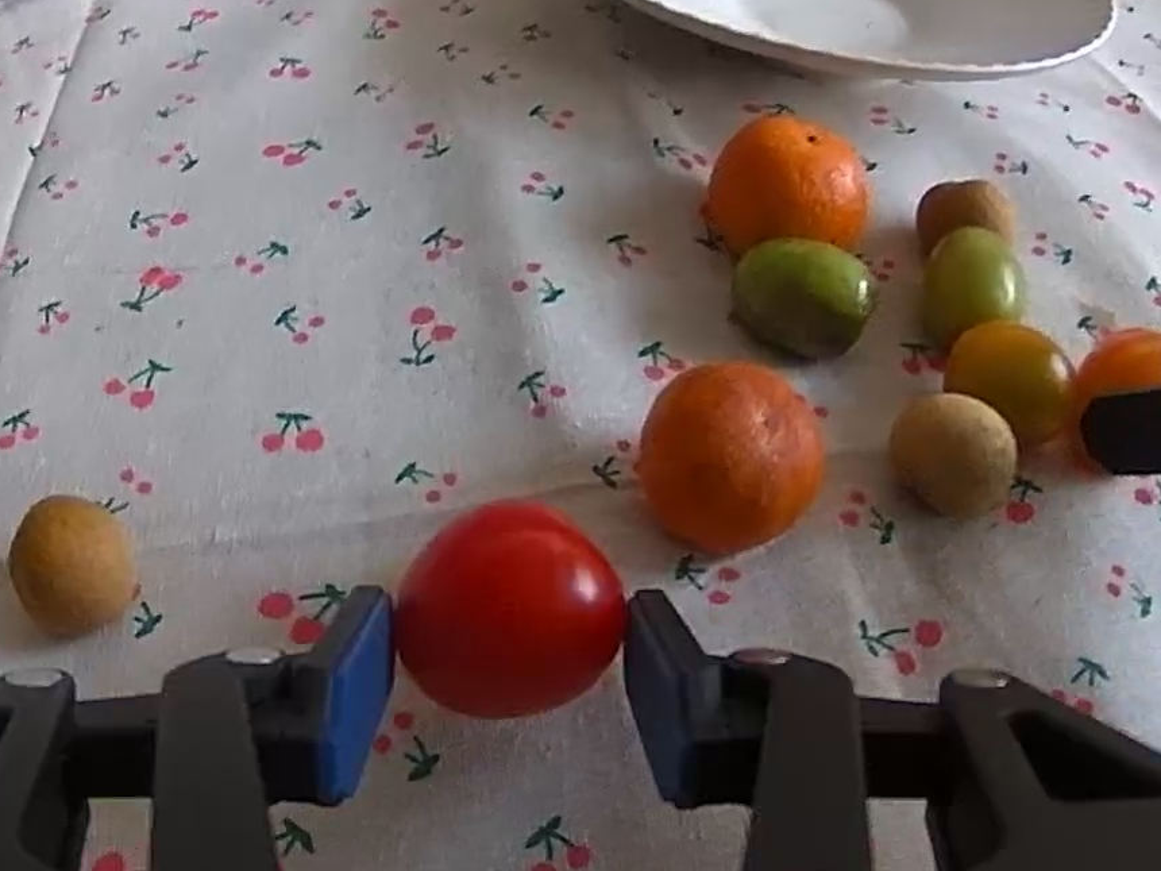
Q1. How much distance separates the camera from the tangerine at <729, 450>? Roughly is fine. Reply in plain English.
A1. Looking through the camera, the tangerine at <729, 450> is about 19 cm away.

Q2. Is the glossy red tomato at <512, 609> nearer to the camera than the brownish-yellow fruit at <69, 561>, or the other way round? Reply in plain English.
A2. Of the two, the brownish-yellow fruit at <69, 561> and the glossy red tomato at <512, 609>, the one nearest the camera is the glossy red tomato.

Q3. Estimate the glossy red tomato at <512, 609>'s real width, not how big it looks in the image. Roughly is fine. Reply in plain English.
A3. Edge to edge, the glossy red tomato at <512, 609> spans 4 cm.

